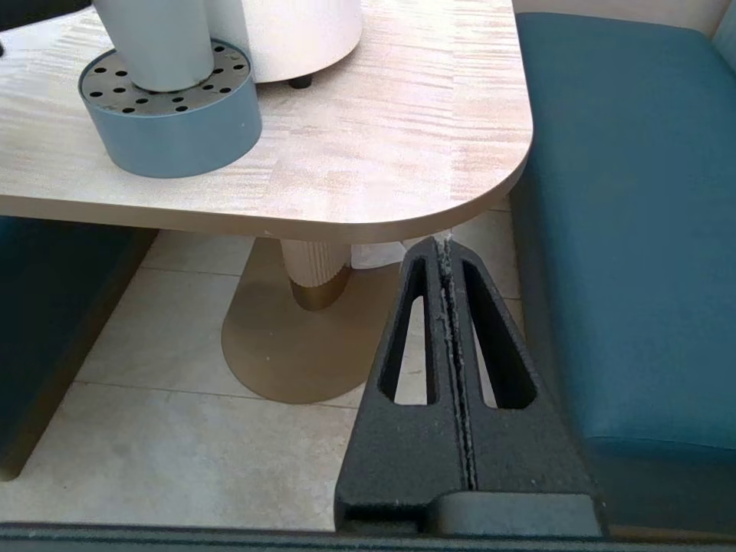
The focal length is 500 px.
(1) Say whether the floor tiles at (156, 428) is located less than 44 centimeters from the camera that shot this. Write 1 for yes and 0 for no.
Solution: 0
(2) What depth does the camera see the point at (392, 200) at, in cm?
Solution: 34.7 centimeters
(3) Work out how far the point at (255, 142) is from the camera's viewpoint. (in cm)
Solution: 39.2 centimeters
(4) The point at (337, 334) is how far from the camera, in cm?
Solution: 115.0 centimeters
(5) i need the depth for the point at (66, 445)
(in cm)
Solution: 99.8 centimeters
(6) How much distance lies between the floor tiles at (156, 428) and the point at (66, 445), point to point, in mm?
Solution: 170 millimeters
